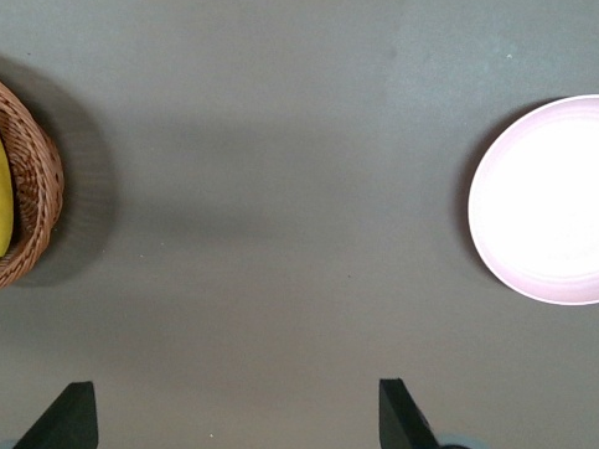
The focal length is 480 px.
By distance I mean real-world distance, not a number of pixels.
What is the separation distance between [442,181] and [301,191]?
5.48 inches

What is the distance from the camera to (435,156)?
1.564ft

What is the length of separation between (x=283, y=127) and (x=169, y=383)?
333 mm

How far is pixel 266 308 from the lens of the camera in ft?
1.751

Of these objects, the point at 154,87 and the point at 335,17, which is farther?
the point at 154,87

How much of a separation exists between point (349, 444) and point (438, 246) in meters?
0.258

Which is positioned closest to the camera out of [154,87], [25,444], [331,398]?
[25,444]

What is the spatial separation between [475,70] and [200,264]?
341mm

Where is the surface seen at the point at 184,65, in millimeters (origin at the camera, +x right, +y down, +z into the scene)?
(-117, -162, 476)

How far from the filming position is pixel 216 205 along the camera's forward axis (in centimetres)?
50.9

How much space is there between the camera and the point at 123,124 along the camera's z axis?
1.628 feet

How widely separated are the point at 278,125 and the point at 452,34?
0.601ft

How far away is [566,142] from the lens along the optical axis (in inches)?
17.91

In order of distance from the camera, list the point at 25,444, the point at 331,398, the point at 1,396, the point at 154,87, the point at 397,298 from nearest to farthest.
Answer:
the point at 25,444 < the point at 154,87 < the point at 397,298 < the point at 331,398 < the point at 1,396

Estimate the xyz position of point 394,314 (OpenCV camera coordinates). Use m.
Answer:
(0.101, 0.096, 0.521)

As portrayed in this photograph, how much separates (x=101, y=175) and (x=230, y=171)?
0.478 ft

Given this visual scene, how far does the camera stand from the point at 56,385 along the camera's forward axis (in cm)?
58.6

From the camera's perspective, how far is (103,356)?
0.569m

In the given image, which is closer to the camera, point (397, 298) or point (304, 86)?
point (304, 86)

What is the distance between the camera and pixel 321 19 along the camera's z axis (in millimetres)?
454

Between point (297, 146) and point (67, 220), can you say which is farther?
point (67, 220)

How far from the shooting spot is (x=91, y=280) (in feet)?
1.790

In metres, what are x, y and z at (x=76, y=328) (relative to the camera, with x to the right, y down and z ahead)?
(-0.269, 0.125, 0.563)
